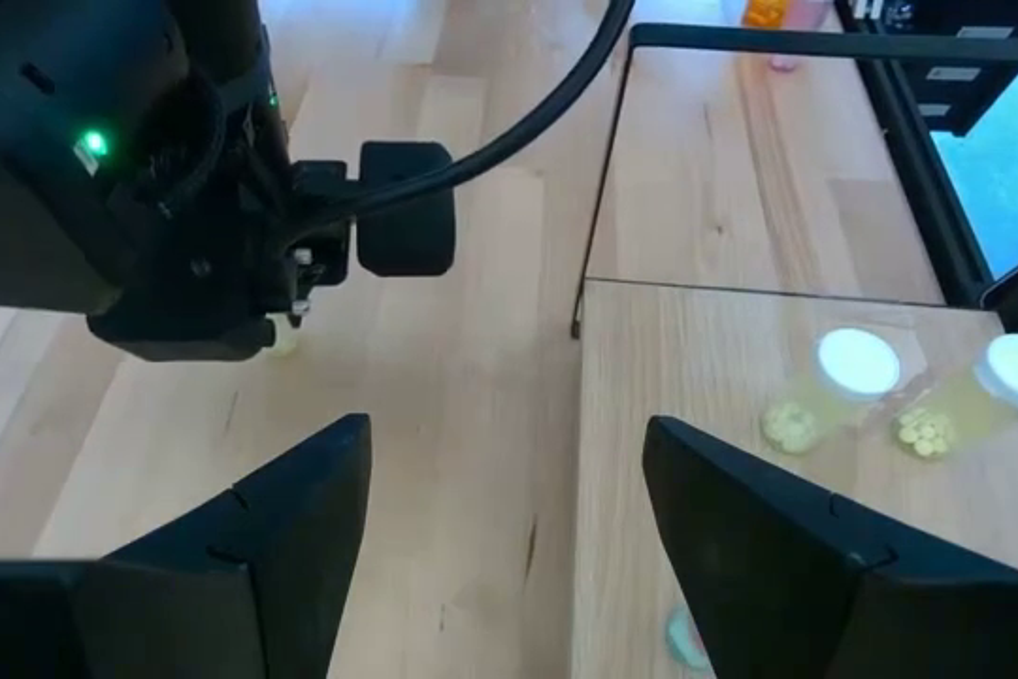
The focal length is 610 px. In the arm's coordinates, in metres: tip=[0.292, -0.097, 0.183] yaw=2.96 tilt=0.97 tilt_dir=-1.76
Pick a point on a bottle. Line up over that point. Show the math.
Bottle: at (994, 395)
Spot straight below the gripper: (475, 644)
Offset right in the picture ≈ 0.179 m
Offset up in the picture ≈ 0.059 m
Picture right, in the arm's axes = (cos(yaw), sin(yaw)) = (cos(2.96), sin(2.96)) = (-0.984, 0.181)
Picture up, in the arm's axes = (-sin(yaw), cos(yaw)) = (-0.181, -0.984)
Move = offset right * picture right + offset up * picture up = 0.179 * (-0.984, 0.181) + 0.059 * (-0.181, -0.984) = (-0.187, -0.026) m
Target = tip + move = (0.292, -0.097) + (-0.187, -0.026) = (0.105, -0.123) m
Distance to move = sqrt((-0.187)^2 + (-0.026)^2) = 0.189 m
Lined up to begin with (within 0.02 m)? 0.189 >= 0.02, so no
